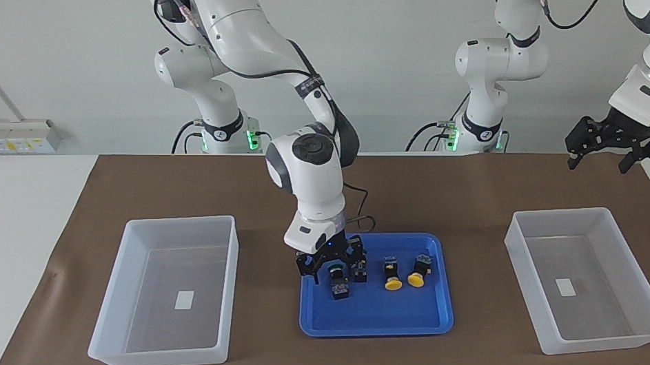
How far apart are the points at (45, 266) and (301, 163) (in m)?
0.741
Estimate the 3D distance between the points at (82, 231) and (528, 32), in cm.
121.7
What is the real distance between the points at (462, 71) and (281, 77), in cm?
58.5
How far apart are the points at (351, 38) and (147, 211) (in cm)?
101.0
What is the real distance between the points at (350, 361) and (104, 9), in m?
1.499
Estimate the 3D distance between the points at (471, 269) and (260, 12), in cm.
70.7
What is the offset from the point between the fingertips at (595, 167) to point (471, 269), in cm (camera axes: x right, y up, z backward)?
-15.1, -20.3, -26.7
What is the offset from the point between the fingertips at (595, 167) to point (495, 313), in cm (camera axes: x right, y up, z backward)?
-11.4, -29.8, -20.1
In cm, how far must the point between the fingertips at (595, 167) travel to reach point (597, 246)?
38.7
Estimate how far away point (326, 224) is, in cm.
76.0
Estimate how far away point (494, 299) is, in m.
0.977
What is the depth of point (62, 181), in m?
1.156
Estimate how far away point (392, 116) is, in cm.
193.1
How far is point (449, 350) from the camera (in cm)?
90.4
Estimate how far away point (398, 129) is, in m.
1.999
